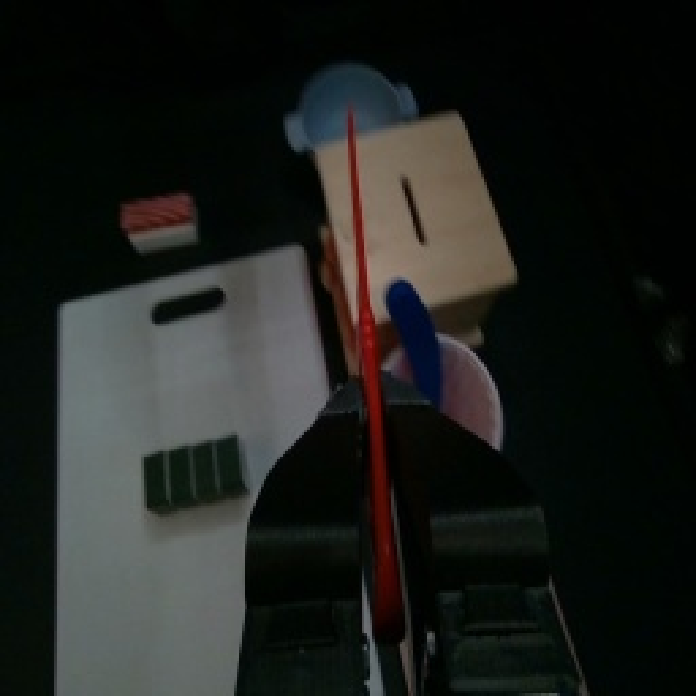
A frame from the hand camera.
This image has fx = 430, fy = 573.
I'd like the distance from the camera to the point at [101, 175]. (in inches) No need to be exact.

22 inches

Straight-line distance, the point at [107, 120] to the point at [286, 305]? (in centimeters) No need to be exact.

36 centimeters

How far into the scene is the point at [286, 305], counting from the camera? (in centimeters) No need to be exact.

49 centimeters

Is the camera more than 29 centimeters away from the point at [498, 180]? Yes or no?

yes

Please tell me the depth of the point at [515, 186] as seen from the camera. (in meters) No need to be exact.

0.58 meters

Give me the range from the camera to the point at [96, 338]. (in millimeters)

464 millimeters

